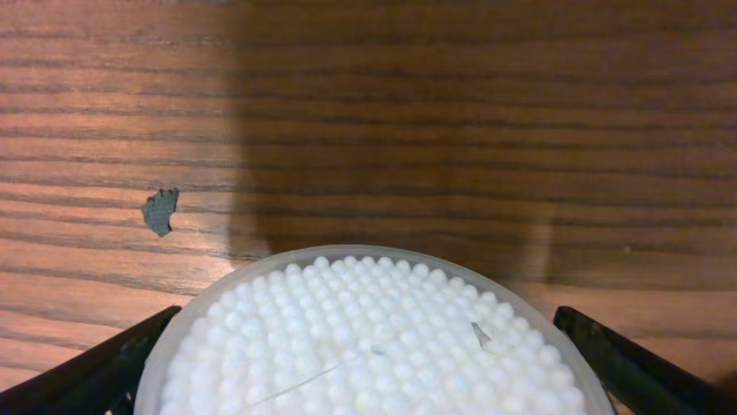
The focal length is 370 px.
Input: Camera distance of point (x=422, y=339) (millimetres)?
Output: Approx. 75mm.
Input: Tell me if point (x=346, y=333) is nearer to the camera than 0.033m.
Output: No.
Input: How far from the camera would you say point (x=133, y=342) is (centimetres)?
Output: Approx. 8.0cm.
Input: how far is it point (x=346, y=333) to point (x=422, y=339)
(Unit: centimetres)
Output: Approx. 1.5cm.
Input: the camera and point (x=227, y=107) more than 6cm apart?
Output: Yes.
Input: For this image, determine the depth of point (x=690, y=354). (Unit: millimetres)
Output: Approx. 111mm.
